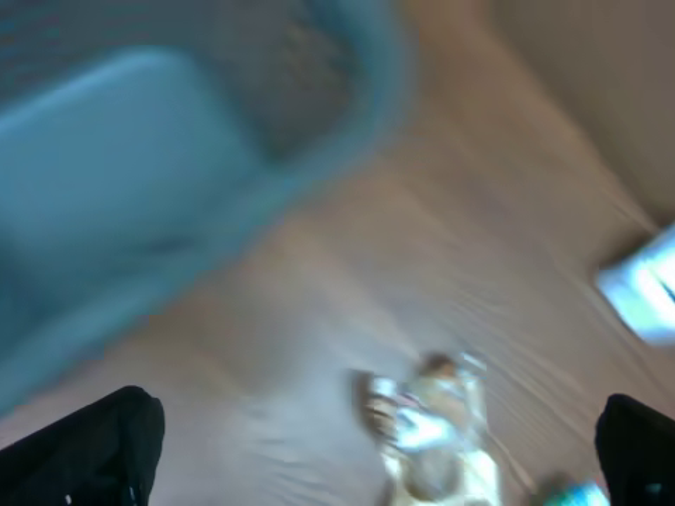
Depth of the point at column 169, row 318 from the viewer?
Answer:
46.1 centimeters, roughly.
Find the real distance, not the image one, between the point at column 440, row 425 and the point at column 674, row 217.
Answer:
About 42.7 centimeters, straight-line.
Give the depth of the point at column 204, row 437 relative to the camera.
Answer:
The point at column 204, row 437 sits about 44.6 centimeters away.
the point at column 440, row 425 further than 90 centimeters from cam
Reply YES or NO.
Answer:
NO.
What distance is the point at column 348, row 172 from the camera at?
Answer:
I'd estimate 52.6 centimeters.
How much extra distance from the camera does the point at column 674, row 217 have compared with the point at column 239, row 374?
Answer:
11.1 centimeters more distance.
